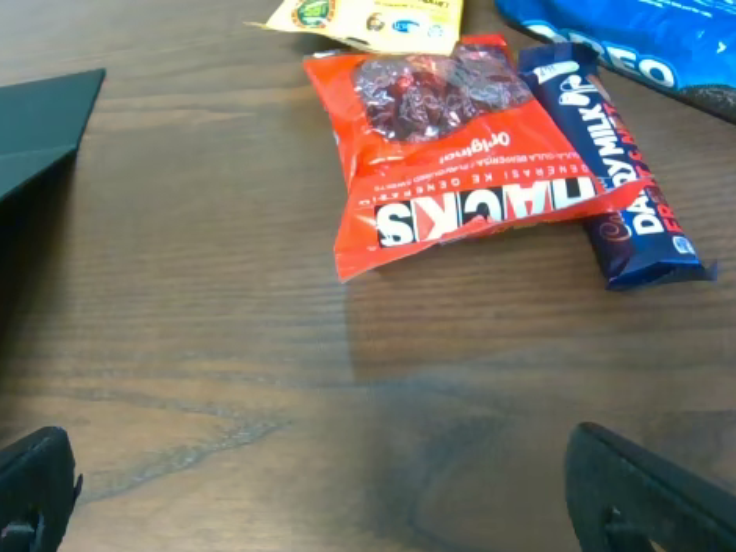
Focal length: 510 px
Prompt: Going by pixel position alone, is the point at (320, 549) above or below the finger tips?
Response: below

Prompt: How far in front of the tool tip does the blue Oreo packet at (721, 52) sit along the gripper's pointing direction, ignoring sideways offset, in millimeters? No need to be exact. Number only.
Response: 161

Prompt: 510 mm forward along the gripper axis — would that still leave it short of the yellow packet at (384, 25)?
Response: no

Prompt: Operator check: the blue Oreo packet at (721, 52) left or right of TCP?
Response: right

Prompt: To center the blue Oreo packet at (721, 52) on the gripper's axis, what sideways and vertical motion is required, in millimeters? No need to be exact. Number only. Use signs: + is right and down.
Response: 171, -70

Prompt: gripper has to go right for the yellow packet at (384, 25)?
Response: yes

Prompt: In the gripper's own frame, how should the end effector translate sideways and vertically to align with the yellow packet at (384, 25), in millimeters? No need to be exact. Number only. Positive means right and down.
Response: 37, -82

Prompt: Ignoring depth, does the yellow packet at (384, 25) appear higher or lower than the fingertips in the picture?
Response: higher

